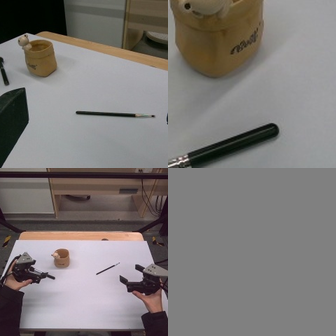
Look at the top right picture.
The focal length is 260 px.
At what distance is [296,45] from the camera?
0.874 ft

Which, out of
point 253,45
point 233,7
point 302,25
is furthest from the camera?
point 302,25

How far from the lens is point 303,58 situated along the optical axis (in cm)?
25.8

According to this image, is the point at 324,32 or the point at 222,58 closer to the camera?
the point at 222,58

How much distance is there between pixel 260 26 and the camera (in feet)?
0.762

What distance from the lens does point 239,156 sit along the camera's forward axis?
20.3 cm

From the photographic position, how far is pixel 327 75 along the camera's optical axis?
24.7 cm

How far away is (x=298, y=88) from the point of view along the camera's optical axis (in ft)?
0.783

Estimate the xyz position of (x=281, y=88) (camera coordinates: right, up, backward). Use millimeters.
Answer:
(26, -4, -238)

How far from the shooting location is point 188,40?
0.211 metres

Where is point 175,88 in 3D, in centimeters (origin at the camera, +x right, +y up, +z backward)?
(-7.1, -0.4, -23.5)

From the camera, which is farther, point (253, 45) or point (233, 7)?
point (253, 45)

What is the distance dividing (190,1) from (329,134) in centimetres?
14.9

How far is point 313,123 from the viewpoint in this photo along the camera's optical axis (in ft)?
0.721

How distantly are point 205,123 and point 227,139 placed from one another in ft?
0.088

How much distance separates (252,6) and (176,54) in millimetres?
101

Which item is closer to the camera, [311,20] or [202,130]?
[202,130]

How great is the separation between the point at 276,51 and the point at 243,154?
11.0 centimetres

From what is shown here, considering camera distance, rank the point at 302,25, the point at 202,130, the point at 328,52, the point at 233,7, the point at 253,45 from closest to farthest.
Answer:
the point at 233,7
the point at 202,130
the point at 253,45
the point at 328,52
the point at 302,25

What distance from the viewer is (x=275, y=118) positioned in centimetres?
22.2

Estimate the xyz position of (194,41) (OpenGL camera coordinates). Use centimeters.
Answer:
(-4.7, 3.4, -20.7)

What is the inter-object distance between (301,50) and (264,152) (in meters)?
0.112

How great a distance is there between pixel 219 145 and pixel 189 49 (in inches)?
3.30
